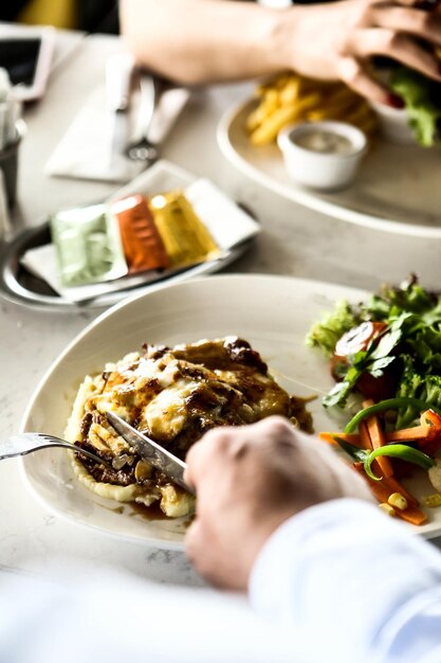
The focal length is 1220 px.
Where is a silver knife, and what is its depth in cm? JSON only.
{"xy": [118, 100], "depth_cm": 116.3}
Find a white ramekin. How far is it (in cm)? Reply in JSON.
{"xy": [322, 161], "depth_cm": 106.3}
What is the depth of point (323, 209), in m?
1.049
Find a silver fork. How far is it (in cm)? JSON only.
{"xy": [147, 115], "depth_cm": 118.1}
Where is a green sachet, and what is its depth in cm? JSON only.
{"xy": [88, 246], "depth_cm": 99.7}
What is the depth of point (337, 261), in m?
1.024
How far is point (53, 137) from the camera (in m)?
1.178
